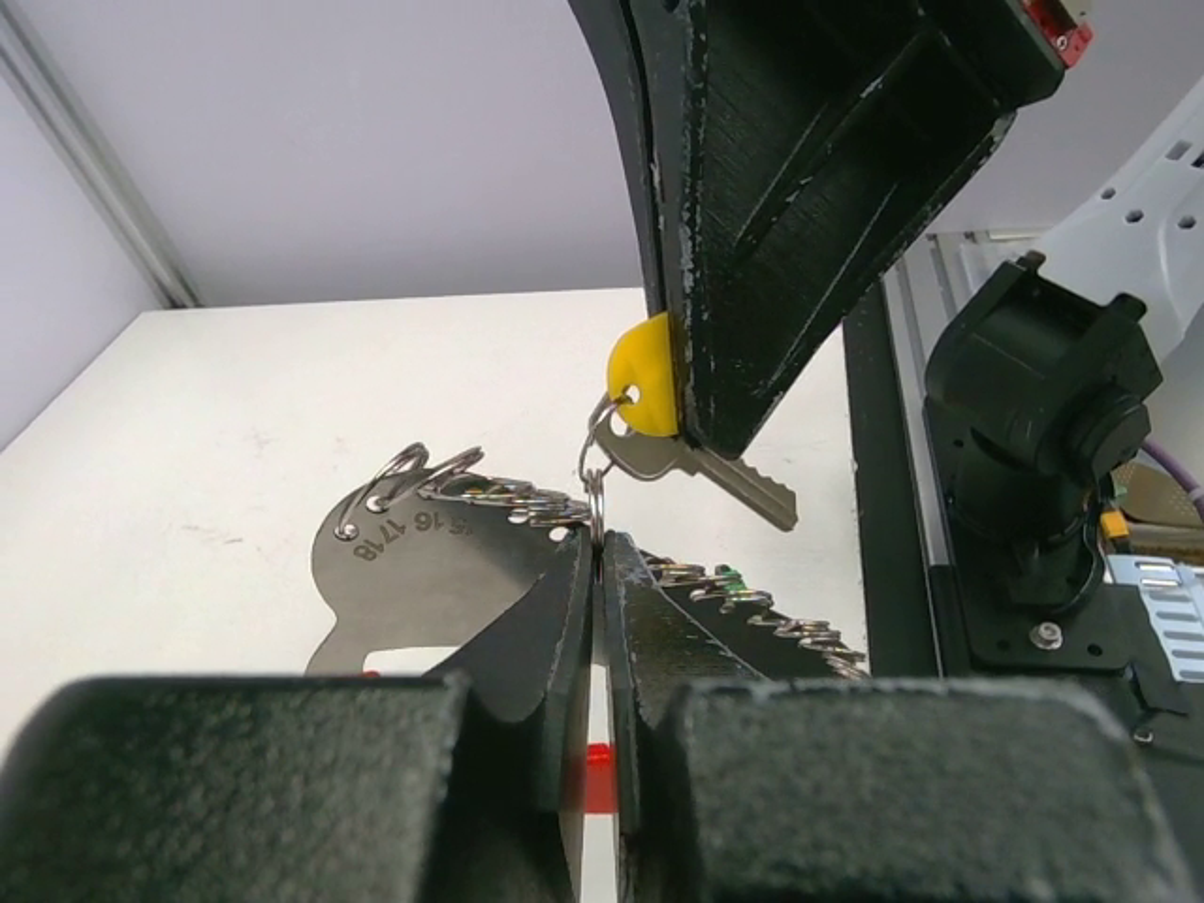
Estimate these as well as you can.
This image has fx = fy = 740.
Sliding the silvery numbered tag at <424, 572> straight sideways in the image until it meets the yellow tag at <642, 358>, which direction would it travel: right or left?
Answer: Right.
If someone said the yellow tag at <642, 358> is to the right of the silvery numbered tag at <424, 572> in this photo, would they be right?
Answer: Yes.
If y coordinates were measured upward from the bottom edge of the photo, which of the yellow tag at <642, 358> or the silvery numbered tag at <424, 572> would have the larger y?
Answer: The yellow tag.
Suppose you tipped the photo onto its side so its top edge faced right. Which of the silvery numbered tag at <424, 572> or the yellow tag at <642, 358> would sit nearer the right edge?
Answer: The yellow tag.
